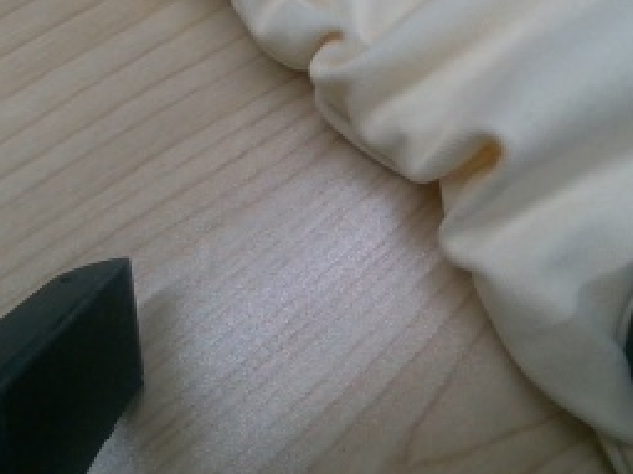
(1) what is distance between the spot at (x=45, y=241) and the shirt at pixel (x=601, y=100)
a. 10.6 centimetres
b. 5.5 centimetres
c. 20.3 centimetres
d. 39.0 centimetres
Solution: a
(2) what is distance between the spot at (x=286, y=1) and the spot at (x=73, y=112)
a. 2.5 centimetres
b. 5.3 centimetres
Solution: b
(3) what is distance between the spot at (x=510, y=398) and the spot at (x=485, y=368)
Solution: 0.7 centimetres.
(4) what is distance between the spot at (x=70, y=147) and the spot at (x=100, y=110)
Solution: 1.1 centimetres.
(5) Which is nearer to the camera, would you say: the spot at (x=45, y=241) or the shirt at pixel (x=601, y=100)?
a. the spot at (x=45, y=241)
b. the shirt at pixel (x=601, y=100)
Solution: b
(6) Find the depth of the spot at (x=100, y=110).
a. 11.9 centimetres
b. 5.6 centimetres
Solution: a
